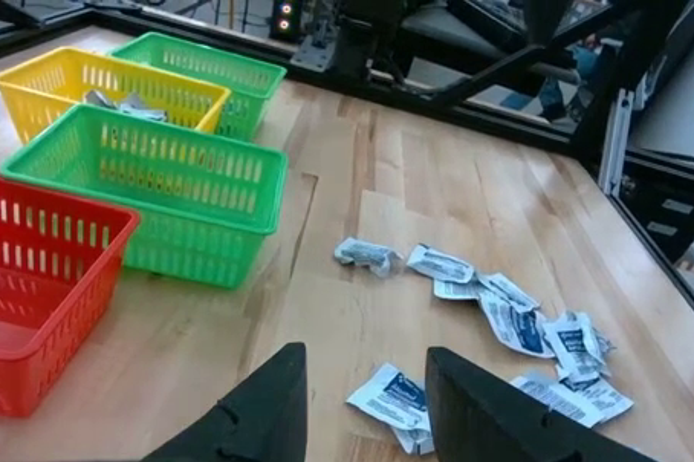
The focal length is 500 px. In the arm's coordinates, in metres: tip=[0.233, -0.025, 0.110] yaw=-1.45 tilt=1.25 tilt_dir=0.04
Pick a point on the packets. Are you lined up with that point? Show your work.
Packets: pixel (522, 320)
Going straight down, the gripper lands: below the picture
Offset right in the picture ≈ 0.167 m
Offset up in the picture ≈ 0.191 m
Picture right, in the arm's axes = (cos(yaw), sin(yaw)) = (cos(-1.45), sin(-1.45)) = (0.121, -0.993)
Picture up, in the arm's axes = (-sin(yaw), cos(yaw)) = (0.993, 0.121)
Move = offset right × picture right + offset up × picture up = 0.167 × (0.121, -0.993) + 0.191 × (0.993, 0.121) = (0.210, -0.143) m
Target = tip + move = (0.233, -0.025) + (0.210, -0.143) = (0.443, -0.168) m
Distance to move = √(0.210² + (-0.143)²) = 0.254 m
Lined up (within 0.02 m)? 0.254 ≥ 0.02, so no
